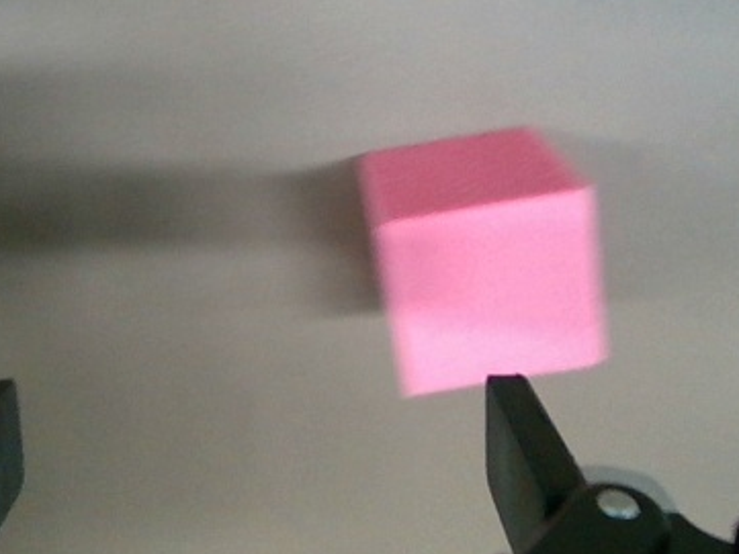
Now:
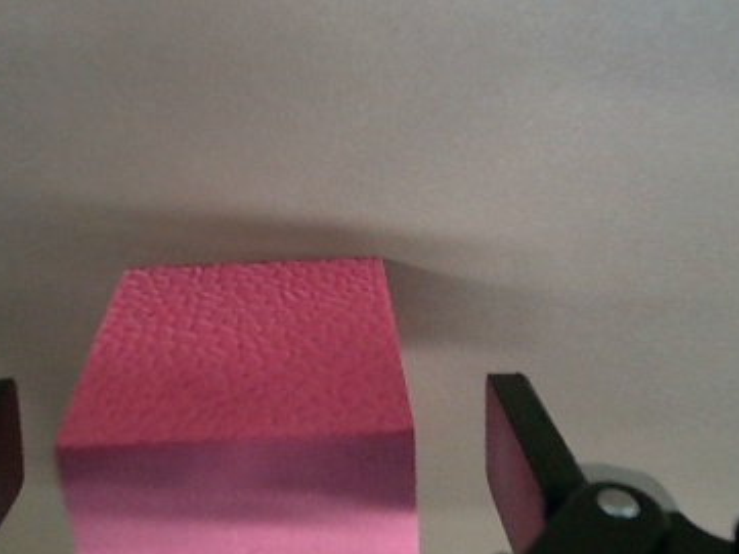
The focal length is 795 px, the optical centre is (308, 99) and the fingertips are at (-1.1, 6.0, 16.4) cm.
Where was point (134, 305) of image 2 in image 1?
[379, 167]
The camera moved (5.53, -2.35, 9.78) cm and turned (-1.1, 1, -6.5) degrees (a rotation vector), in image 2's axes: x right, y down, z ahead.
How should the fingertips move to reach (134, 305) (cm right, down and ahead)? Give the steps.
Match in image 1: (379, 167)
Lens distortion: small
With the camera's turn undone = (379, 167) rotated by (1.1, -1, 6.5) degrees = (358, 158)
Parallax in x = 358 - 134 = 224 px
Pixels from centre = 358 - 308 = 50 px
Depth = (focal length * move right - pixels from centre * move ahead) / parallax = (795 * 5.53 - 50 * 9.78) / 224 = (4396.35 - 489) / 224 = 3907.35 / 224 = 17.4 cm
Right of the camera = (x - centre x) * depth / focal length = (134 - 308) * 17.4 / 795 = -3.8 cm
Down from the camera = (y - centre y) * depth / focal length = (305 - 99) * 17.4 / 795 = 4.5 cm
From the fingertips = (right, down, depth) - fingertips = (-3.8, 4.5, 17.4) - (-1.1, 6.0, 16.4) = (-2.7, -1.5, 1.0) cm
Is that point where the fingertips would close? maybe
